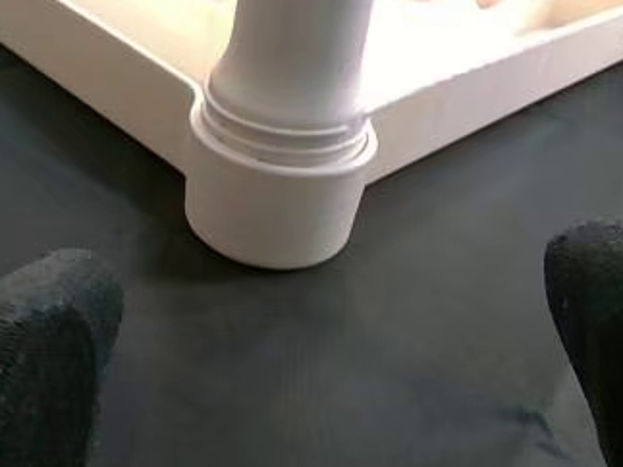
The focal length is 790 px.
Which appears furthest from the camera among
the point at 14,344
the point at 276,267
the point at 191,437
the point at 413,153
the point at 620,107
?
the point at 620,107

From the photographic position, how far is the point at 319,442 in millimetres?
192

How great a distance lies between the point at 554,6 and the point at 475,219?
23.9cm

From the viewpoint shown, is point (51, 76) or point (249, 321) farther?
point (51, 76)

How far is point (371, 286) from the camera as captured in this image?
244 mm

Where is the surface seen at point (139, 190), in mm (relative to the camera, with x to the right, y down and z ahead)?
(-58, -15, 262)

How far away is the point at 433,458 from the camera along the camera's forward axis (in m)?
0.194

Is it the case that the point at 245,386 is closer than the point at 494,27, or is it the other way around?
the point at 245,386

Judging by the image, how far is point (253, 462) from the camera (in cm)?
18.4

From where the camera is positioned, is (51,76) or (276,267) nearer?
(276,267)

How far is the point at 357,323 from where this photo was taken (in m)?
0.229

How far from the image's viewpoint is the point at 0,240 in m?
0.230

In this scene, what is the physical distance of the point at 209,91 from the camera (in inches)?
8.90

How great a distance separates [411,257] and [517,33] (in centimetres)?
23.5

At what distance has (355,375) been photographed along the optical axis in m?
0.212

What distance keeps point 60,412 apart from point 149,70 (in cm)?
19.3

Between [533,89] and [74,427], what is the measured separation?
1.055ft

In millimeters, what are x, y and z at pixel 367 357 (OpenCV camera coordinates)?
(15, 34, 219)

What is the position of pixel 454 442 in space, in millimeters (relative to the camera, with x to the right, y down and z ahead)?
(35, 52, 199)

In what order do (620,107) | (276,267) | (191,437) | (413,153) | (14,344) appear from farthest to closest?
(620,107)
(413,153)
(276,267)
(191,437)
(14,344)

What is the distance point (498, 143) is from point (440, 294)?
0.121m

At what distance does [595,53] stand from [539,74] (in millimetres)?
69

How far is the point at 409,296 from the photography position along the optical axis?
0.243 m
